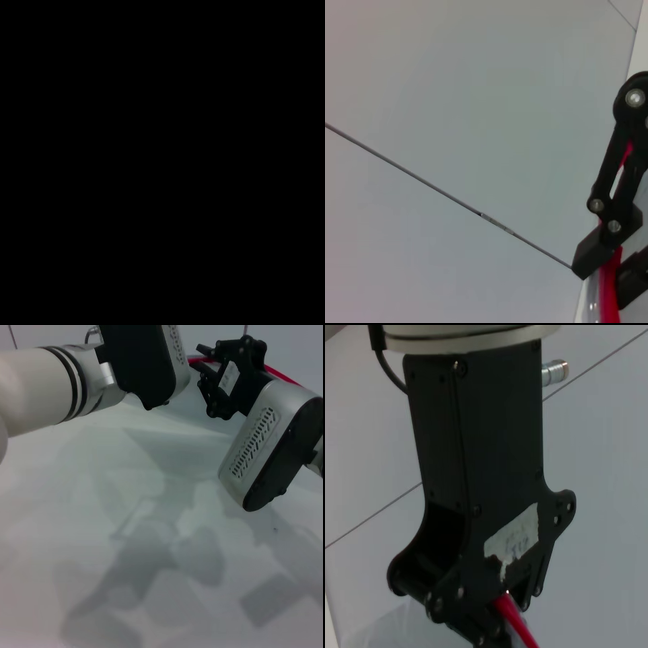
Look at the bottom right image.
Question: Give me the direct distance from the zipper @ (522, 635) to the surface at (535, 415). Round it.
Answer: about 8 centimetres

Question: Range to the zipper @ (522, 635)? Round it.
Answer: about 16 centimetres

Question: How far away from the viewer does the surface at (621, 646) sit? Round it.
Answer: about 39 centimetres

